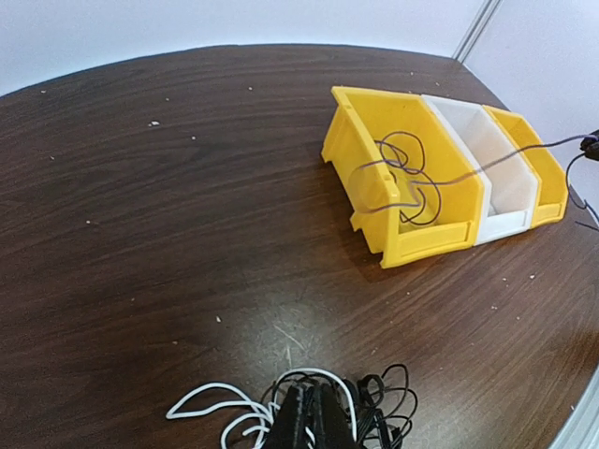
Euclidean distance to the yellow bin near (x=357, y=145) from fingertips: 23.7 cm
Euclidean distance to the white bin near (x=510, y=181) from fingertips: 38.7 cm
